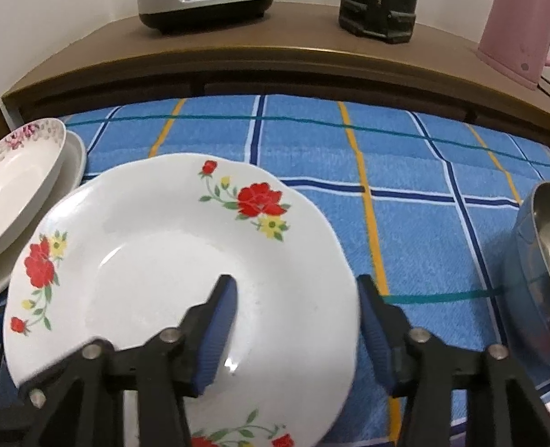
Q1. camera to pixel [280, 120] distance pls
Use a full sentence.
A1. Pixel [280, 120] appears at a camera distance of 9.0 in.

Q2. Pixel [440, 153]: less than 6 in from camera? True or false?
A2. False

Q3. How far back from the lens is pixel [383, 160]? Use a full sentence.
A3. The distance between the lens and pixel [383, 160] is 7.9 in.

